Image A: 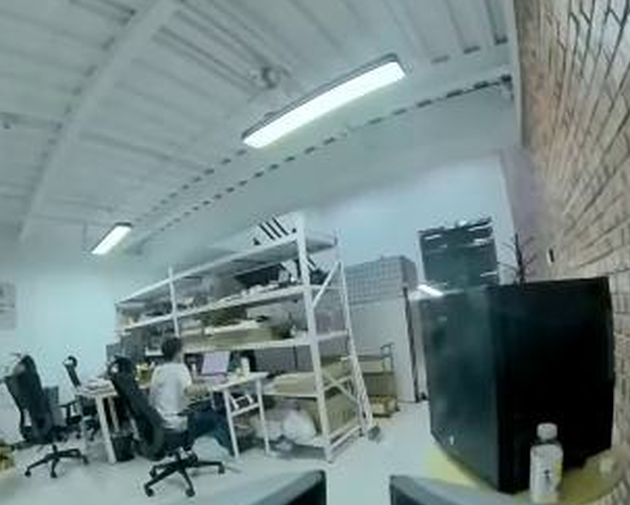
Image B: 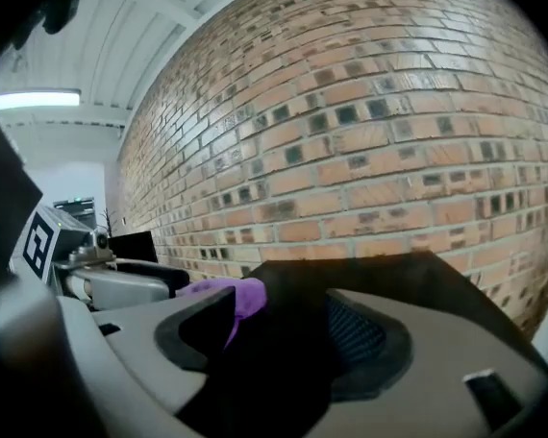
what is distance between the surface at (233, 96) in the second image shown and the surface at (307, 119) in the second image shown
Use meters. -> 0.29 m
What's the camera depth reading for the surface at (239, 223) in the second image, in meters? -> 0.44 m
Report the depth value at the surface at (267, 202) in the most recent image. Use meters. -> 0.38 m
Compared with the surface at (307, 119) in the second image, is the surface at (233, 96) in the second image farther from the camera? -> Yes
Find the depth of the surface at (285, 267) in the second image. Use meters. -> 0.33 m
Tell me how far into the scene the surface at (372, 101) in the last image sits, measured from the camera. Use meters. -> 0.22 m
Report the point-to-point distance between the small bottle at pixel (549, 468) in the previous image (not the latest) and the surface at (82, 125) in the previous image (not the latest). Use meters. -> 3.15 m
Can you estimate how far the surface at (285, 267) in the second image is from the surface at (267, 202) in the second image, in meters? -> 0.17 m
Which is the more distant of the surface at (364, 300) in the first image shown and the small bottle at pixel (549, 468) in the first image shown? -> The surface at (364, 300) in the first image shown
